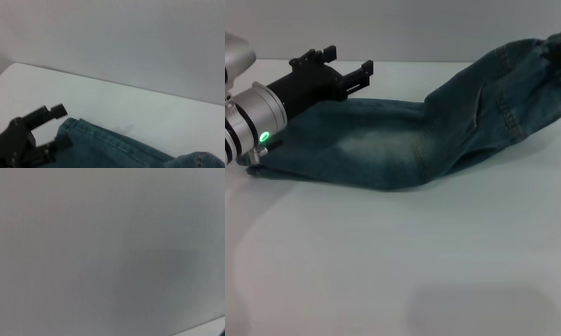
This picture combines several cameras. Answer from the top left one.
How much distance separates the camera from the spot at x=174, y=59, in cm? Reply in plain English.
The distance from the camera to the spot at x=174, y=59 is 43.3 centimetres.
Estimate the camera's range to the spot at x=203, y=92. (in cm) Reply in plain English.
From the lens, the spot at x=203, y=92 is about 46.1 centimetres away.
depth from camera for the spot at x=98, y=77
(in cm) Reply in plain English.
The distance between the lens and the spot at x=98, y=77 is 64.6 centimetres.
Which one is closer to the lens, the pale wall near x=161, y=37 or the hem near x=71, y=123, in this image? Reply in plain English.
Of the pale wall near x=161, y=37 and the hem near x=71, y=123, the shallower in depth is the pale wall.
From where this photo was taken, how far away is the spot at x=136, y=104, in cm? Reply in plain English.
The spot at x=136, y=104 is at a depth of 55.1 centimetres.
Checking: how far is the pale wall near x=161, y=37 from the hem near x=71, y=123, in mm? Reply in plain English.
Measured point to point, the pale wall near x=161, y=37 and the hem near x=71, y=123 are 274 millimetres apart.
